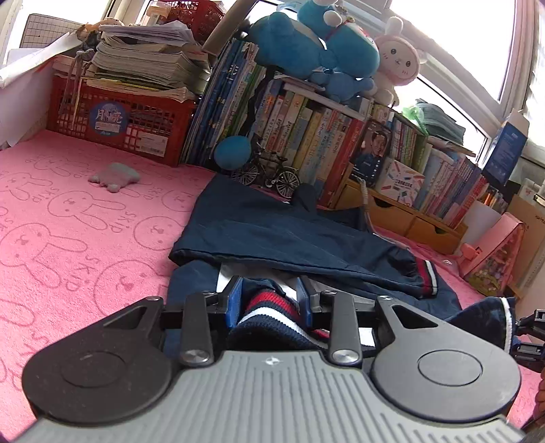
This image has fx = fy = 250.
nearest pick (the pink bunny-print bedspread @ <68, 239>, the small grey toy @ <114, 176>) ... The pink bunny-print bedspread.
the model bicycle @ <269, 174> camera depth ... 54.3 cm.
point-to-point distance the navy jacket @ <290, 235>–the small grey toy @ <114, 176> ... 27.3 cm.
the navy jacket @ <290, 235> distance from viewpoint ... 30.8 cm.
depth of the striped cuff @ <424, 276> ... 38.2 cm.
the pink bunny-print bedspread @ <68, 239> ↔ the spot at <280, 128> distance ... 45.2 cm.
